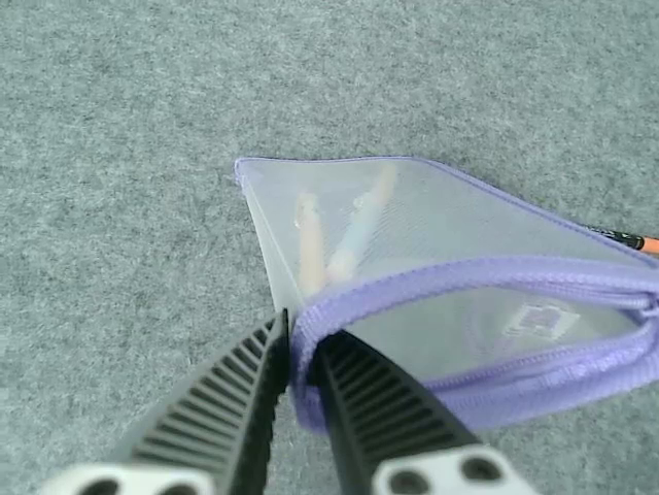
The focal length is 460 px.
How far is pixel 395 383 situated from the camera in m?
0.100

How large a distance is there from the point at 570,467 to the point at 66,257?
34.0cm

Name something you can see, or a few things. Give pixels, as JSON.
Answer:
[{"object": "pouch", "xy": [432, 259]}]

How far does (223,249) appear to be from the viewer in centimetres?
29.4

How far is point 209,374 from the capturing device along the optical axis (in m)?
0.103

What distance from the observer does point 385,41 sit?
343mm

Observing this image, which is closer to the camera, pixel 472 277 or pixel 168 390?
pixel 472 277

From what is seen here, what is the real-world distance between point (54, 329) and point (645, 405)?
14.95 inches

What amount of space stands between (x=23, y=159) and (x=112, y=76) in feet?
0.252

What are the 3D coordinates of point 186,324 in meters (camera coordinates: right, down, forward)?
(-0.085, 0.046, 0.282)

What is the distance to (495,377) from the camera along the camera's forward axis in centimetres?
15.2

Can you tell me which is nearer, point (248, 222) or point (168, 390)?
point (168, 390)

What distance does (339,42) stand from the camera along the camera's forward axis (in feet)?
1.106

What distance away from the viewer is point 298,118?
32.1 centimetres

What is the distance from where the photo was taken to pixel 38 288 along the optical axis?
0.898 ft

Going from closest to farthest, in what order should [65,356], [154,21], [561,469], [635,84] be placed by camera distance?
[65,356] → [561,469] → [154,21] → [635,84]

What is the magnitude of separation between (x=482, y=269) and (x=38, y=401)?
0.852 feet

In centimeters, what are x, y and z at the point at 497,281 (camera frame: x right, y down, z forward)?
(4.3, 0.8, 11.9)
